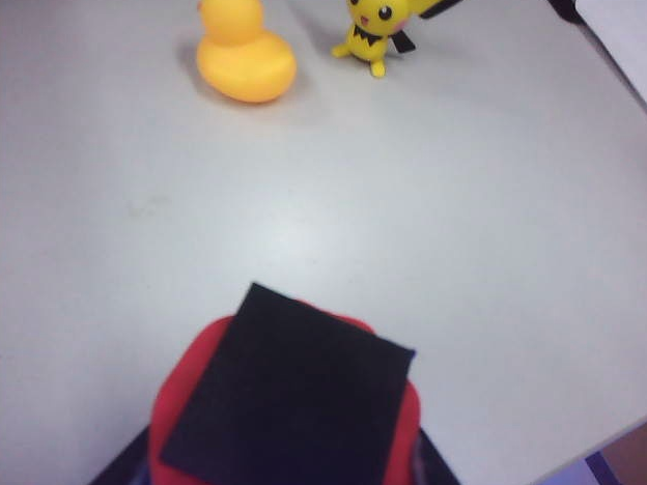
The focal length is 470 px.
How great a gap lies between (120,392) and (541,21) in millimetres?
336

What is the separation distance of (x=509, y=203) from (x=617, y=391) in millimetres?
91

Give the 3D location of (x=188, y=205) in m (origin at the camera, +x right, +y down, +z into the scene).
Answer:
(-0.055, -0.015, 0.194)

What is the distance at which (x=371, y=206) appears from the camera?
20.9 cm

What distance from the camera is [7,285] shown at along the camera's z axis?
0.539ft

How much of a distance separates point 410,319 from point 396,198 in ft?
0.195

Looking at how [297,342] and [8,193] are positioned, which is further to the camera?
[8,193]

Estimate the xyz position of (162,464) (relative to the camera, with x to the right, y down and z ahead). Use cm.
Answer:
(-2.4, 3.3, 7.1)

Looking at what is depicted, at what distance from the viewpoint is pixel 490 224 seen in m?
0.215

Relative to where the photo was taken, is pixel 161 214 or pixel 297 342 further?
pixel 161 214

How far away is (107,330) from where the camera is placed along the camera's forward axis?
6.37 inches

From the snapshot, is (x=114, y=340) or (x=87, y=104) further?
(x=87, y=104)

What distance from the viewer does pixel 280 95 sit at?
23.8 centimetres

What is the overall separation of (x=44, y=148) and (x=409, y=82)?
0.596 feet

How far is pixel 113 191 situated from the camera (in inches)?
7.56

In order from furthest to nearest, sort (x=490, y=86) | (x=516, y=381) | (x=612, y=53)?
(x=612, y=53), (x=490, y=86), (x=516, y=381)

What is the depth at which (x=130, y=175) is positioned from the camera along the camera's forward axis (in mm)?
197

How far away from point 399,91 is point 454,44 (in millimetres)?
64

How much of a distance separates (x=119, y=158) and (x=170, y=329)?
0.082 metres

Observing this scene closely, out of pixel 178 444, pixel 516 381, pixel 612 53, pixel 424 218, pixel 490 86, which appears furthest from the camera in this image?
pixel 612 53

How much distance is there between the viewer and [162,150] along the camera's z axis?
207mm

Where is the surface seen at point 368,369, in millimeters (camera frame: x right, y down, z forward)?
(8, 22, 83)

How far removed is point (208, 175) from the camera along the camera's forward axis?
0.204 meters
